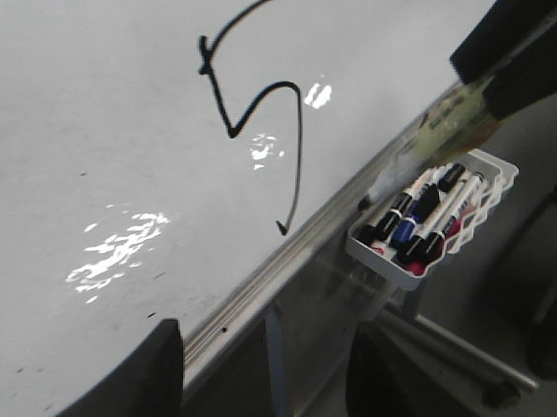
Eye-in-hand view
How far are the fingers' ends from the white basket seen at (373, 252)? Answer in centimeters. A rough figure will do. Spell it out.
Thirty-six centimetres

how far to strafe and how far to raise or lower to aim at the marker seen at (457, 114)
Answer in centimeters. A rough figure will do. Spell it out.
Right: eight centimetres / up: four centimetres

please estimate depth for the marker seen at (457, 114)
Answer in centimeters. A rough figure will do. Spell it out.
Twenty-one centimetres

